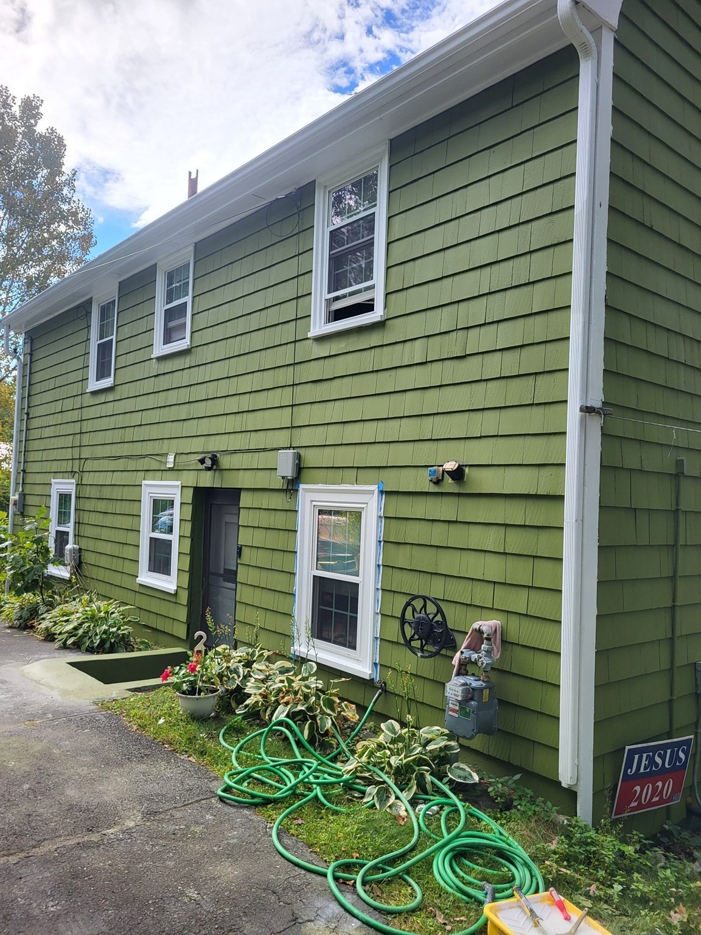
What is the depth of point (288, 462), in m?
5.913
